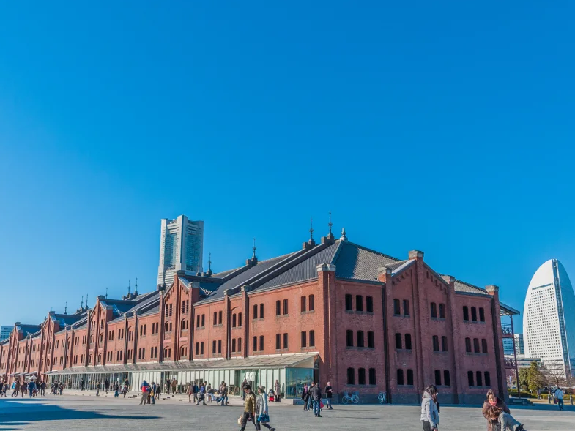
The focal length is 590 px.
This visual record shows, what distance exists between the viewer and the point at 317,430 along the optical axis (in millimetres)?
21420

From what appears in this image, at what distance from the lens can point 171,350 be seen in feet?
224

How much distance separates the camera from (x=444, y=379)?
172 feet

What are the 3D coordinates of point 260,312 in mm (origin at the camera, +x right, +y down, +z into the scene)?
(-2544, 9097, 54876)

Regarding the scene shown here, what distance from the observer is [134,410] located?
3320 cm

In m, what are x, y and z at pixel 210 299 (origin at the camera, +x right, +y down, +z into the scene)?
(-8.27, 9.09, 62.80)

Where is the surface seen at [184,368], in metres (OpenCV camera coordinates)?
(-10.47, 15.54, 59.14)

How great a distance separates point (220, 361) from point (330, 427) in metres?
36.2

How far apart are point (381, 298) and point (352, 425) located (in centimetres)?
2716

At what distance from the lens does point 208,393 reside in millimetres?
47558

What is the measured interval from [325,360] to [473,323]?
58.9 feet

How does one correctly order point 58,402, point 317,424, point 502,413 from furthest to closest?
1. point 58,402
2. point 317,424
3. point 502,413

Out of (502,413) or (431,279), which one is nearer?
(502,413)

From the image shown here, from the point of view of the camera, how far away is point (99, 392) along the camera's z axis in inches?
2753

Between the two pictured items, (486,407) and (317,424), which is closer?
(486,407)

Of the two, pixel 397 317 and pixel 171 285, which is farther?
pixel 171 285

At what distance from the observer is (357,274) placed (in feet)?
169

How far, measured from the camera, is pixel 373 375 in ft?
158

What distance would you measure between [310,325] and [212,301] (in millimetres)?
16563

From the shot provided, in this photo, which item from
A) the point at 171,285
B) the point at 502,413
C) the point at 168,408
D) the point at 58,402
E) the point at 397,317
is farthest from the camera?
the point at 171,285

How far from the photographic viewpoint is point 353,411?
35.2 meters

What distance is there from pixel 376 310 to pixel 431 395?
36.8 m

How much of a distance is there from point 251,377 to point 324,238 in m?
20.3
